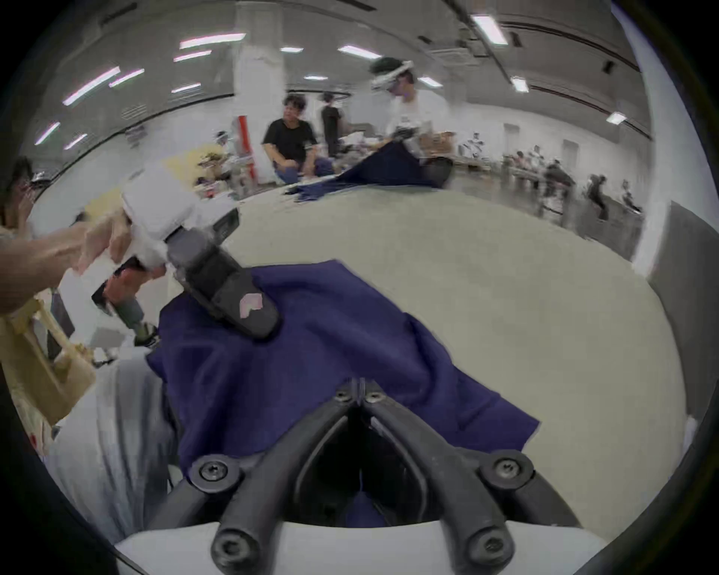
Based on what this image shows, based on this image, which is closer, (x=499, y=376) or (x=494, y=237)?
(x=499, y=376)

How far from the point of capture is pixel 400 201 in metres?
0.703

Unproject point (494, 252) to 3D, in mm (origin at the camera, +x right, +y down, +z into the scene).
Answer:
(297, -78, 406)

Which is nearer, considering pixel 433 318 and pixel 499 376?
pixel 499 376

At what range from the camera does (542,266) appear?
36.0cm

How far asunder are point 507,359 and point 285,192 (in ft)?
3.611

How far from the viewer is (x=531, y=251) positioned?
0.413 m

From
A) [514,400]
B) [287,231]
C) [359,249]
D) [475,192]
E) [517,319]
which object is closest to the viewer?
[514,400]

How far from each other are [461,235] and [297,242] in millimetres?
392

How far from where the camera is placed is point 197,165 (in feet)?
10.929

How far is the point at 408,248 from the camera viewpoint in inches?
16.69

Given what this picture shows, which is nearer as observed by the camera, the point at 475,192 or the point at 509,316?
the point at 509,316

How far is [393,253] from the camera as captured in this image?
407 millimetres

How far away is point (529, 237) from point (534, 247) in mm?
76

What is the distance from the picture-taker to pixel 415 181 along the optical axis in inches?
37.74

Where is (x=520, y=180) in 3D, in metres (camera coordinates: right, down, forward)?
(5.209, -3.487, 5.007)

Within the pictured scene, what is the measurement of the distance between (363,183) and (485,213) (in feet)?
2.051

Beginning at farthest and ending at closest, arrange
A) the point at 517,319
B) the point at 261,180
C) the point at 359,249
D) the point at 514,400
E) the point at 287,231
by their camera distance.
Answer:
the point at 261,180
the point at 287,231
the point at 359,249
the point at 517,319
the point at 514,400

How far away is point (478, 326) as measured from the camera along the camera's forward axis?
25.1cm

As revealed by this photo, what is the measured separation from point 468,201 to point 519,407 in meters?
0.811

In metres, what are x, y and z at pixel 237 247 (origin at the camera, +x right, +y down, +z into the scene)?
(-0.315, -0.104, 0.485)

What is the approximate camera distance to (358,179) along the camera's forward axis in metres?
0.999

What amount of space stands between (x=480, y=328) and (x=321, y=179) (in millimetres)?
1366
